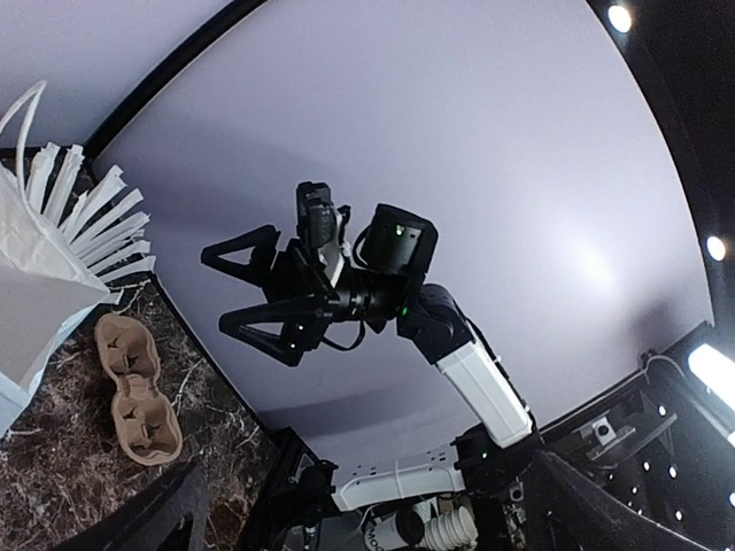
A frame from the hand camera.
Is the fingertip distance to the bag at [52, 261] shorter than 0.1m? Answer yes or no. Answer: No
